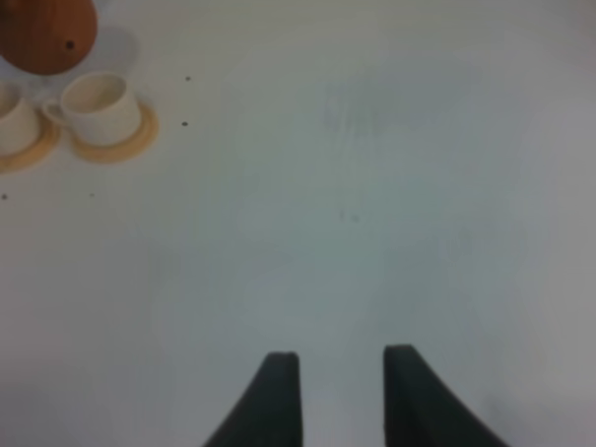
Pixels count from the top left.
* **the teapot @ (x=44, y=28) side relative to gripper (left/right):** left
* **forward reach from the jaw tips to the teapot @ (x=44, y=28) (m):** 0.38
* **required vertical end effector shift to the teapot @ (x=44, y=28), wrist frame (m):** 0.04 up
